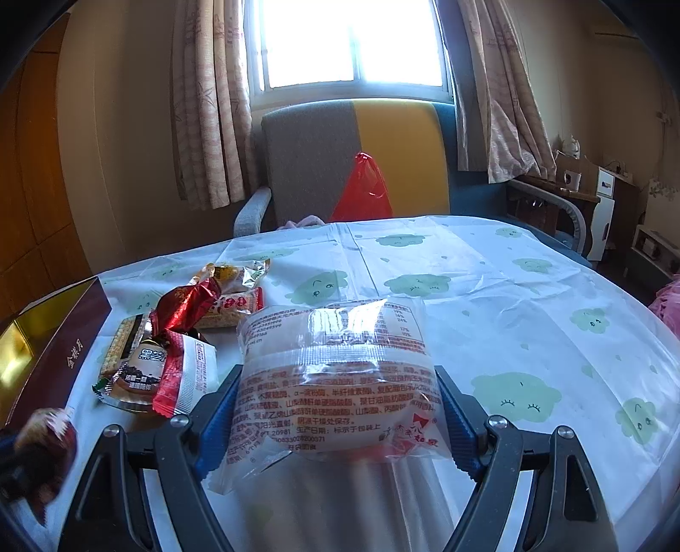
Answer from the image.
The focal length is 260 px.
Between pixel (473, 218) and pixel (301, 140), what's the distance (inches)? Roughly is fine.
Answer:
30 inches
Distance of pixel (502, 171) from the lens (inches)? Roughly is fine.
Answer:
38 inches
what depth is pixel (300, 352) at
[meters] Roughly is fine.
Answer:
0.09 meters
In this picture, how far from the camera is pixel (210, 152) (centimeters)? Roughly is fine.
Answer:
82 centimeters
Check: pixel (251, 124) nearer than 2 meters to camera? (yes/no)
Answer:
yes
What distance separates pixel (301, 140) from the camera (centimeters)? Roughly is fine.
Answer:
89 centimeters
